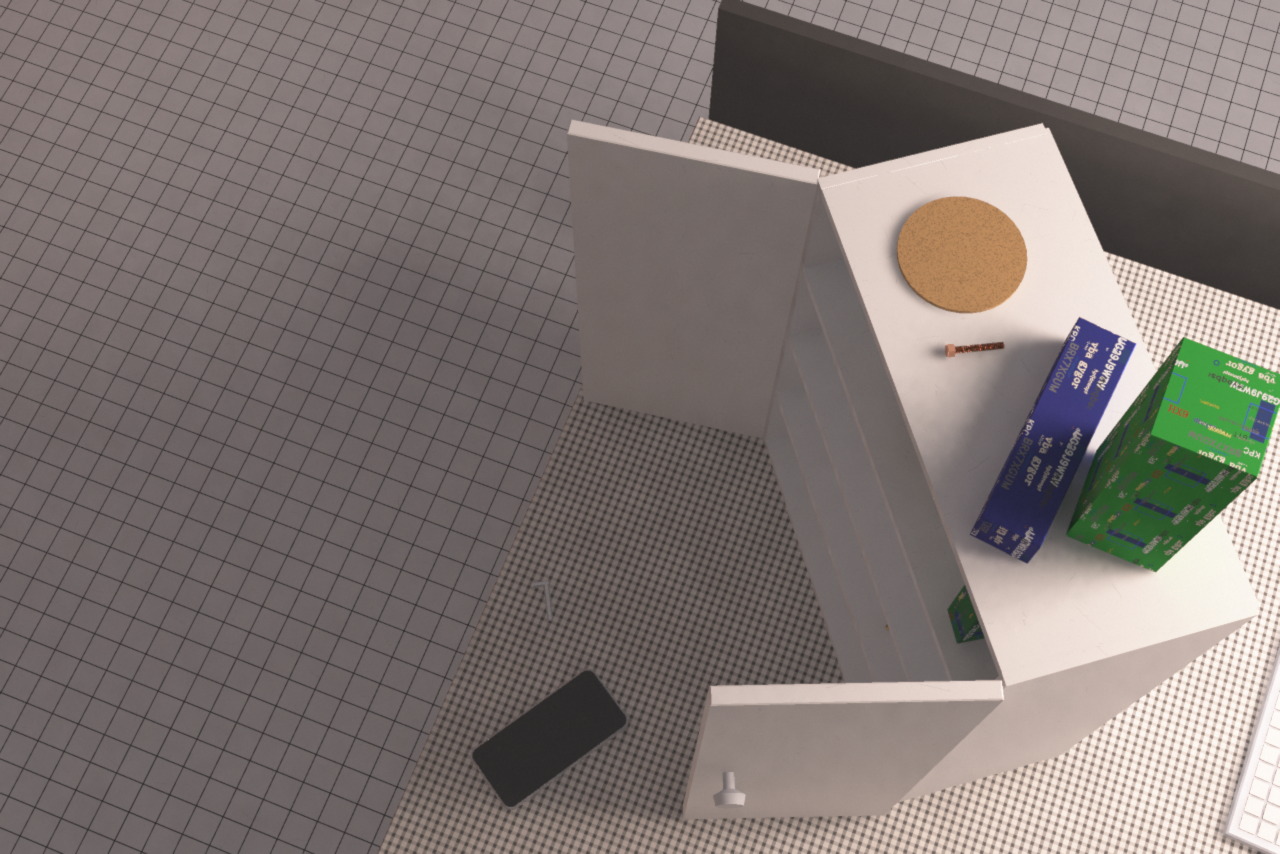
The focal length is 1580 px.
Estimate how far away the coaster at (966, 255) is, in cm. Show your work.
Real size ≈ 10.0 cm
Edges: (897, 255), (1026, 255)
Size in the image = 1026 − 897 = 129 px
Distance = focal length × real size / size in the image = 1580 × 10.0 / 129 = 122.5 cm
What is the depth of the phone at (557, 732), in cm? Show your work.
Real size ≈ 15.5 cm
Edges: (487, 783), (611, 694)
Size in the image = √((611 − 487)² + (783 − 694)²) = 153 px
Distance = focal length × real size / size in the image = 1580 × 15.5 / 153 = 160.1 cm
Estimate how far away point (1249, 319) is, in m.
1.82
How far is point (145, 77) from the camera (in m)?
2.67
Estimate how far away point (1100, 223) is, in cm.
194.1
